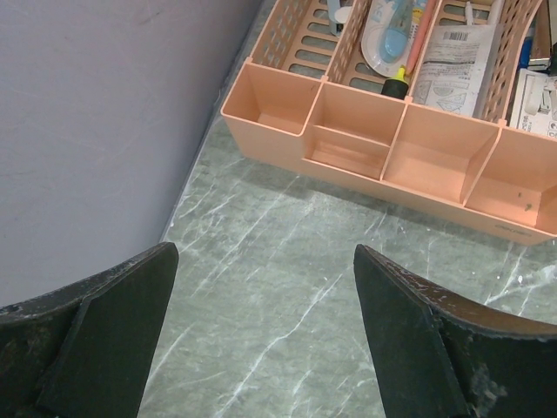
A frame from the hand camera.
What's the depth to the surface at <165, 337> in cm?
35.4cm.
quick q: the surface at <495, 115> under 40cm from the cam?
Yes.
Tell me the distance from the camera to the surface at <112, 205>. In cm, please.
32.4cm.
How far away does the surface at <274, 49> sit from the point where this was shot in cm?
39.1cm.
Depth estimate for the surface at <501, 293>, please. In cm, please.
32.7cm.
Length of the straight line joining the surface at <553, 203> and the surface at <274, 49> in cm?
32.8cm.
